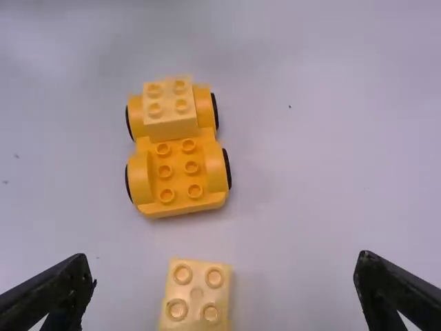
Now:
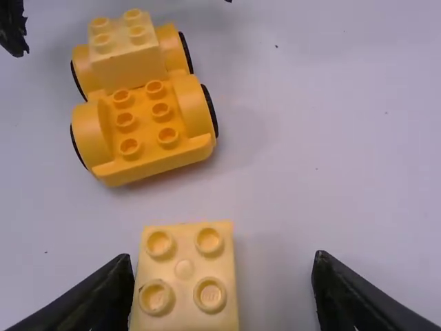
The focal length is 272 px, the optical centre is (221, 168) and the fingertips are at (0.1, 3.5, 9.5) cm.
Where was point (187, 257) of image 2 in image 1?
[199, 285]
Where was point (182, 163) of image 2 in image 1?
[202, 209]
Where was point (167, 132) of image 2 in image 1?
[194, 186]
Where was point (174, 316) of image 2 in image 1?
[186, 323]
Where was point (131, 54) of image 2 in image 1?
[174, 121]
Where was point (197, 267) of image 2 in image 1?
[205, 293]
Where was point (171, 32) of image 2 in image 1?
[206, 97]
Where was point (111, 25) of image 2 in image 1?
[162, 92]
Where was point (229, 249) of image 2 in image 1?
[226, 285]
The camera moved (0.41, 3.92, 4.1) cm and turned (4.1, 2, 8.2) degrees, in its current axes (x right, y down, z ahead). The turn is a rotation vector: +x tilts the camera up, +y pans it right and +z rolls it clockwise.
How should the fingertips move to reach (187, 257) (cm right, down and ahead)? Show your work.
Same point in image 1: (199, 285)
Lens distortion: small
Corrected for the turn = (199, 285) rotated by (-4.1, -2, -8.2) degrees = (208, 312)
Parallax in y = 312 − 257 = 55 px
Pixels from centre = 312 − 168 = 144 px
Depth = (focal length × move down − pixels from centre × move ahead) / parallax = (272 × 3.92 − 144 × 4.1) / 55 = (1066.24 − 590.4) / 55 = 475.84 / 55 = 8.7 cm
Right of the camera = (x − centre x) × depth / focal length = (187 − 221) × 8.7 / 272 = -1.1 cm
Down from the camera = (y − centre y) × depth / focal length = (257 − 168) × 8.7 / 272 = 2.8 cm
Offset = (right, down, depth) − fingertips = (-1.1, 2.8, 8.7) − (0.1, 3.5, 9.5) = (-1.2, -0.7, -0.8) cm
Is that point where the fingertips would close? yes
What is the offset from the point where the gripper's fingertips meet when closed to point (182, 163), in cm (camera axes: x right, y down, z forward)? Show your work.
Same point in image 1: (202, 209)
Lens distortion: small
Corrected for the turn = (202, 209) rotated by (-4.1, -2, -8.2) degrees = (200, 232)
Parallax in y = 232 − 163 = 69 px
Pixels from centre = 232 − 168 = 64 px
Depth = (focal length × move down − pixels from centre × move ahead) / parallax = (272 × 3.92 − 64 × 4.1) / 69 = (1066.24 − 262.4) / 69 = 803.84 / 69 = 11.6 cm
Right of the camera = (x − centre x) × depth / focal length = (182 − 221) × 11.6 / 272 = -1.7 cm
Down from the camera = (y − centre y) × depth / focal length = (163 − 168) × 11.6 / 272 = -0.2 cm
Offset = (right, down, depth) − fingertips = (-1.7, -0.2, 11.6) − (0.1, 3.5, 9.5) = (-1.8, -3.7, 2.1) cm
Is that point where the fingertips would close? no
